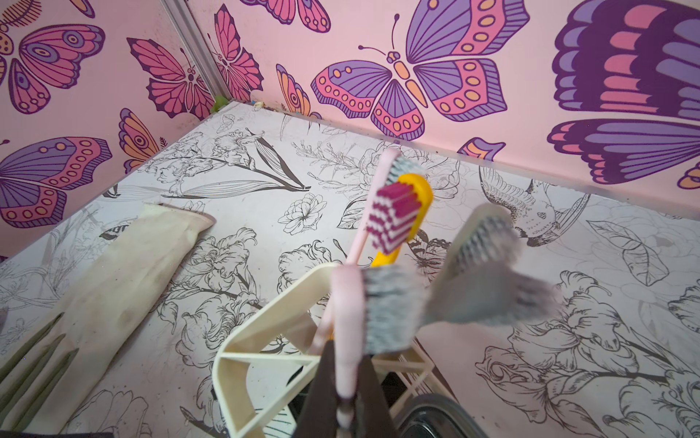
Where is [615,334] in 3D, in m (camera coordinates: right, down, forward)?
(0.211, 0.087, 0.190)

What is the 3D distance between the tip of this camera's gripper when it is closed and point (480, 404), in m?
0.151

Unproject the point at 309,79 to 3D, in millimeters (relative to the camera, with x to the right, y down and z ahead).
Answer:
(-60, -223, 435)

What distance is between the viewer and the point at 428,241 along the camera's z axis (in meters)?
0.264

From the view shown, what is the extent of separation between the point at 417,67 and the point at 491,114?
0.109 meters

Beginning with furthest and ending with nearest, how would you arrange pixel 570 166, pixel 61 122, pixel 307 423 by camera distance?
1. pixel 61 122
2. pixel 570 166
3. pixel 307 423

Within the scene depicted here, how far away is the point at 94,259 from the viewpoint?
1.082 ft

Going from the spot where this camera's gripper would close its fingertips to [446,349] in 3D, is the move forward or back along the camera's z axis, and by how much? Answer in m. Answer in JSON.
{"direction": "forward", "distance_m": 0.107}

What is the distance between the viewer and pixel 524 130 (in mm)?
298

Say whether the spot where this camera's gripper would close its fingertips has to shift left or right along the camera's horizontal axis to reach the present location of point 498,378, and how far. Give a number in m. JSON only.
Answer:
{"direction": "right", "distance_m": 0.117}

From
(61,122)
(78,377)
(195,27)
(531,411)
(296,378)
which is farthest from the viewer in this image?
(195,27)

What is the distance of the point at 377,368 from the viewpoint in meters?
0.107

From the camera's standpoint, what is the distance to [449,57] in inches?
11.52

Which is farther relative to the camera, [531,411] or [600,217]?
[600,217]

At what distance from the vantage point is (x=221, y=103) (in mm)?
587

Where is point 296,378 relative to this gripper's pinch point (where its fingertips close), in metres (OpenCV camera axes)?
(-0.022, 0.018, 0.015)

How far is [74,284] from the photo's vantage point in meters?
0.302

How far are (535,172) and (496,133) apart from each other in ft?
0.215

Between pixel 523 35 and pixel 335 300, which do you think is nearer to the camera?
pixel 335 300

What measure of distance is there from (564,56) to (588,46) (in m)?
0.017

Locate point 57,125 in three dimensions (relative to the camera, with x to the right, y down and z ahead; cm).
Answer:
(-48.3, -14.0, 41.3)

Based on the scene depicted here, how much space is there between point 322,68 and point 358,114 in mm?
90

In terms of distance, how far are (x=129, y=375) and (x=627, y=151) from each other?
0.539 m

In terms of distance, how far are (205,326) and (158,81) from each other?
507 mm

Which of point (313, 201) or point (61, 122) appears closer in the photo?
point (313, 201)

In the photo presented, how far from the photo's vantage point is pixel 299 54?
1.359 ft

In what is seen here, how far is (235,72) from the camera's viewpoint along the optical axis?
1.776ft
